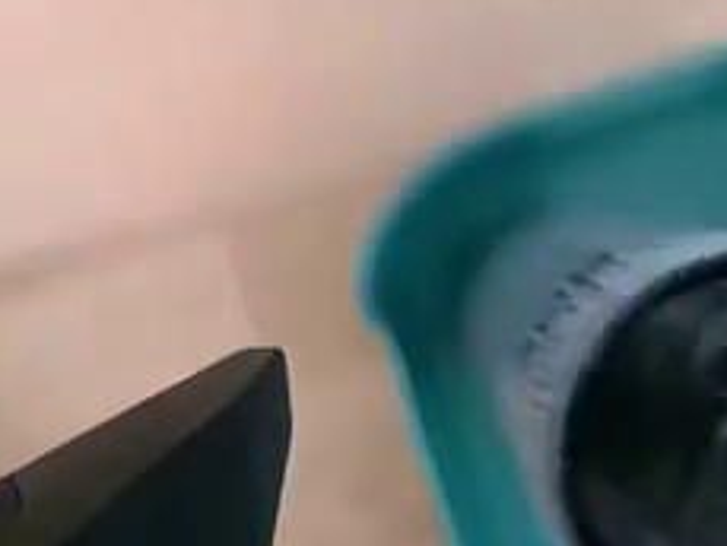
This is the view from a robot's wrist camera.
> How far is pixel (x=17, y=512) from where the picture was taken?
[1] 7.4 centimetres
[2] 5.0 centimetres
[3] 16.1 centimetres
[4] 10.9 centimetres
[1]
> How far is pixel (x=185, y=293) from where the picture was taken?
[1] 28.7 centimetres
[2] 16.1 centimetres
[1]
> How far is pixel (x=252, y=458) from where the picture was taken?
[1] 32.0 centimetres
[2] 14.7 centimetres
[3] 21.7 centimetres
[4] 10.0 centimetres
[4]
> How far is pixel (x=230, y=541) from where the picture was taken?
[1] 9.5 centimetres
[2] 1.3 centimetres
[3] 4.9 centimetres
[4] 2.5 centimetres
[1]
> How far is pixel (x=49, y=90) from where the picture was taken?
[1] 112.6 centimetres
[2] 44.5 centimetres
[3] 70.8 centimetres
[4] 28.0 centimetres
[4]
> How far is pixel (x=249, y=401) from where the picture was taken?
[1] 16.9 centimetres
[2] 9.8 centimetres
[2]
